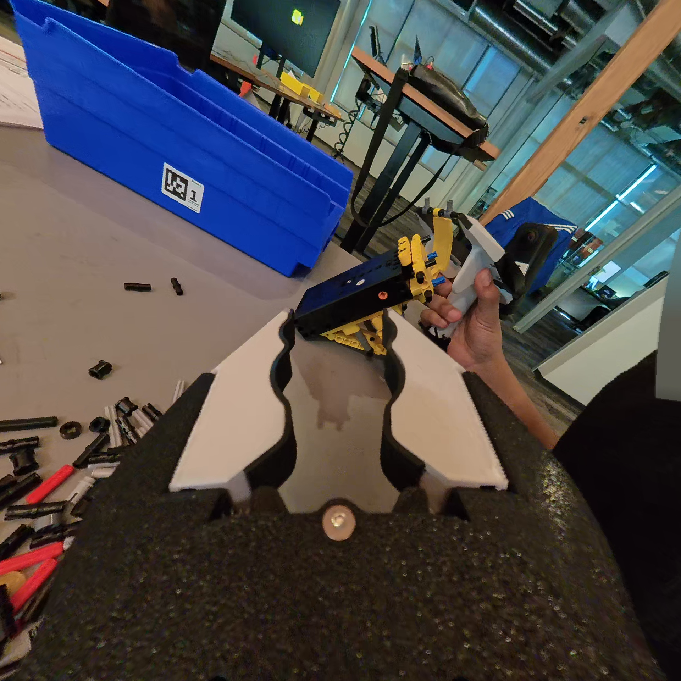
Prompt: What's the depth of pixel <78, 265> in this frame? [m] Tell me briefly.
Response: The range from the camera to pixel <78, 265> is 0.201 meters.

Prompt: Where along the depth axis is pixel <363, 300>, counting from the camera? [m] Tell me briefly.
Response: In this image, the depth of pixel <363, 300> is roughly 0.228 meters.

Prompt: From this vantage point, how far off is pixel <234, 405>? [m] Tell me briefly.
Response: The camera sees pixel <234, 405> at a depth of 0.081 meters.

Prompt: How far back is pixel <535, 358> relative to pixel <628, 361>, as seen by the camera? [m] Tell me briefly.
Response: From the camera, pixel <535, 358> is more distant than pixel <628, 361> by 0.804 meters.

